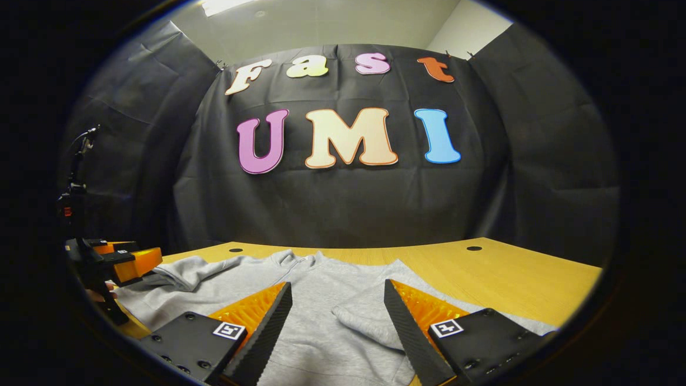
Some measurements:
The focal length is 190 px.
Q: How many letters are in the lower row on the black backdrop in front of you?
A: There are three letters in the lower row.
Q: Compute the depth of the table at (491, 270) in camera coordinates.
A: I'd say 298 mm.
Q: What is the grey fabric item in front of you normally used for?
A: Wearing as clothing
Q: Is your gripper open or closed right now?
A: It is open
